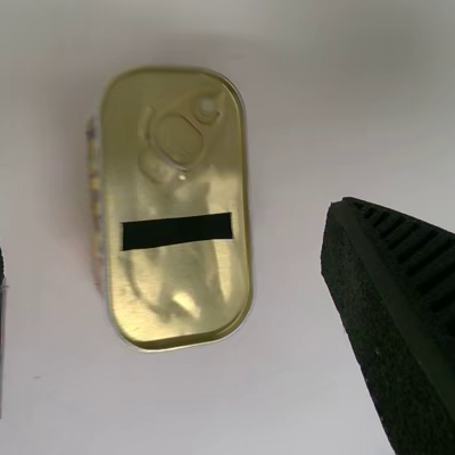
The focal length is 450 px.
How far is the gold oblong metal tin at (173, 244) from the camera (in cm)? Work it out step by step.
Physical size ≈ 10.1 cm
Endpoints: (166, 68), (178, 346)
Size in pixels = √((178 - 166)² + (346 - 68)²) = 278 px
Distance = focal length × physical size / size in pixels = 450 × 10.1 / 278 = 16.3 cm
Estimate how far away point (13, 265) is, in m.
0.181
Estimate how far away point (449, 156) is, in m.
0.257
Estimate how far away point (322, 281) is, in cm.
22.9
